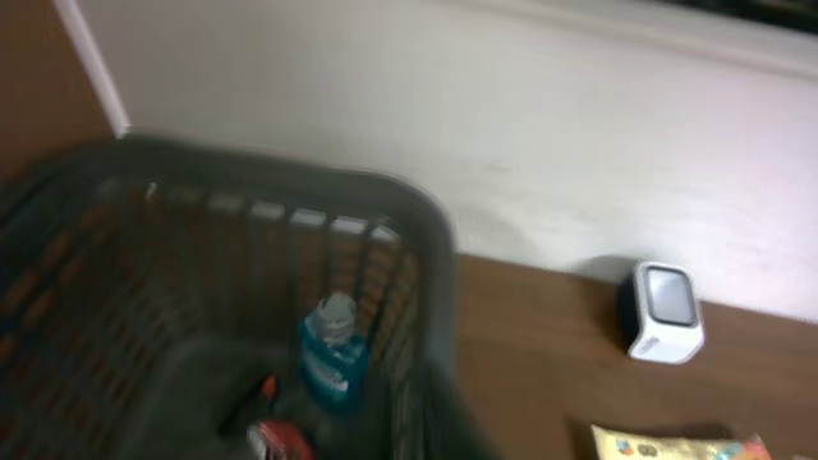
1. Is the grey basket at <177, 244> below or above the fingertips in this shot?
In the shot, the grey basket at <177, 244> is above the fingertips.
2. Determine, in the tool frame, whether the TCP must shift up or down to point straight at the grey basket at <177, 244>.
In the tool frame, pointing straight at the grey basket at <177, 244> requires the gripper to move down.
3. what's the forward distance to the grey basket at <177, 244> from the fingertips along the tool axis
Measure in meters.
The grey basket at <177, 244>: 0.268 meters.
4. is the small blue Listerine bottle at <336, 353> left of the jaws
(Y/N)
Y.
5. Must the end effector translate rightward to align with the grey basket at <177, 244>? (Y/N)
N.
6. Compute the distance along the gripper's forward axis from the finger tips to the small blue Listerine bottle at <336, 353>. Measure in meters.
0.200 meters from the fingertips.
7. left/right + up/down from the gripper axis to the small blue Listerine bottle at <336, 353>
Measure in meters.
Move the gripper 0.062 meters left and 0.177 meters down.
